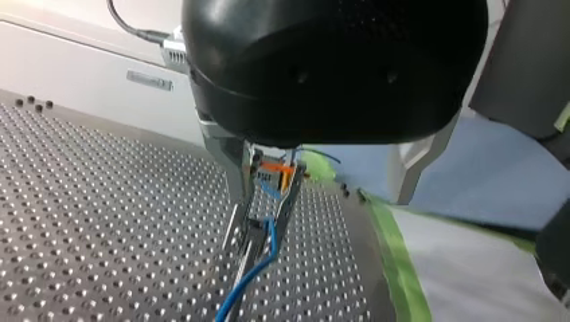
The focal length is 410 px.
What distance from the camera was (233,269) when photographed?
39.3 cm

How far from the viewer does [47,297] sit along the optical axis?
29.7cm

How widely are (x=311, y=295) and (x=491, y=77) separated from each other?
3.647 feet

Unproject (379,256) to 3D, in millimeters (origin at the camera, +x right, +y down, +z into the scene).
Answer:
(111, 103, 504)

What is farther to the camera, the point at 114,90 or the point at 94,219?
the point at 114,90

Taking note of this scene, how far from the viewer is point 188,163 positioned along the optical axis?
605 millimetres

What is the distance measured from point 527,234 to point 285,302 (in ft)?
1.892

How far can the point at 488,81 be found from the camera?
1245 mm

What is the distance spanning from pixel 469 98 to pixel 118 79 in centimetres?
105.6

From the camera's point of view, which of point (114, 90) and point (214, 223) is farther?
point (114, 90)

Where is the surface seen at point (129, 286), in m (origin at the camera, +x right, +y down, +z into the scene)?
(-0.129, 0.091, 0.331)

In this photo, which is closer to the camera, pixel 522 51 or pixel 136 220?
pixel 136 220

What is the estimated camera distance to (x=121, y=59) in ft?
3.572

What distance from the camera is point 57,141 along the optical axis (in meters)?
0.543

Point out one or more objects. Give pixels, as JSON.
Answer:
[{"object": "blue cable", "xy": [252, 275]}]

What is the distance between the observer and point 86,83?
3.629 ft

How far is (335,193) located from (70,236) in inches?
15.80

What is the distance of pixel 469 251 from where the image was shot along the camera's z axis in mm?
616
